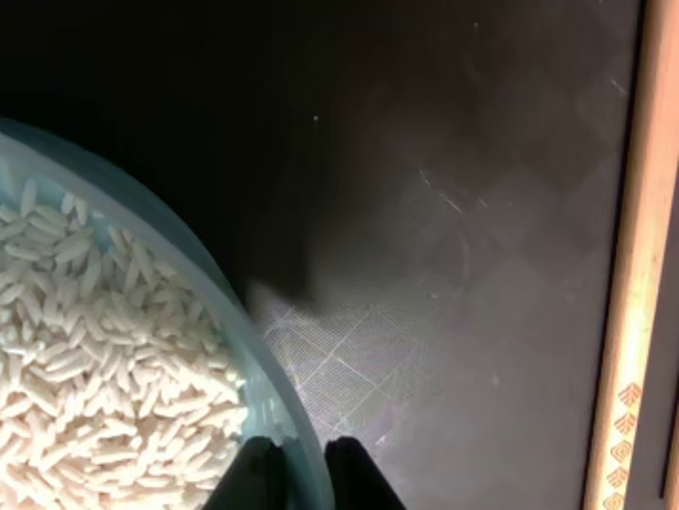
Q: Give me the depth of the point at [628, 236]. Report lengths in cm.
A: Approximately 11.8 centimeters
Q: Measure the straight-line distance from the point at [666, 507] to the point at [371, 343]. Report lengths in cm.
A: Approximately 8.6 centimeters
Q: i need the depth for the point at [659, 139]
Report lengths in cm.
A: Approximately 11.0 centimeters
